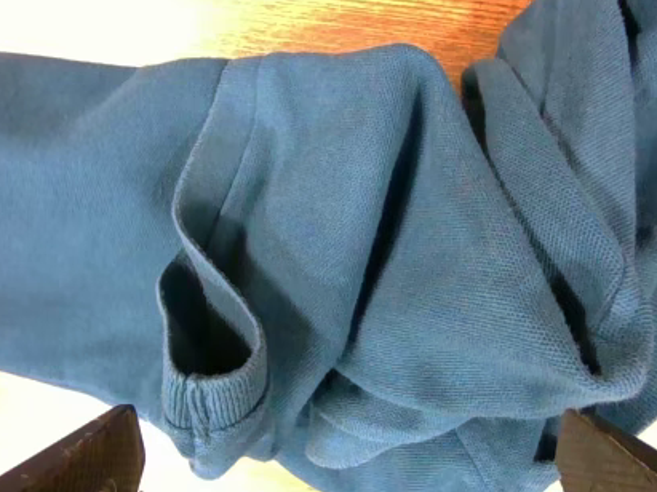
[request] I want to know how far pixel (509,256) is from the camera.
[reply] Along the camera's viewing axis, pixel (509,256) is 146 millimetres out.
[request] What distance is pixel (56,470) from the camera at?
[reply] Pixel (56,470) appears at a camera distance of 70 millimetres.
[request] What distance is pixel (614,254) from the camera at?
[reply] Looking through the camera, pixel (614,254) is about 139 millimetres away.
[request] Along the viewing direction, how far away is pixel (99,195)?
[reply] From the lens, pixel (99,195) is about 222 millimetres away.
[request] please estimate depth for pixel (138,203)
[reply] The distance from the camera to pixel (138,203) is 220 millimetres.
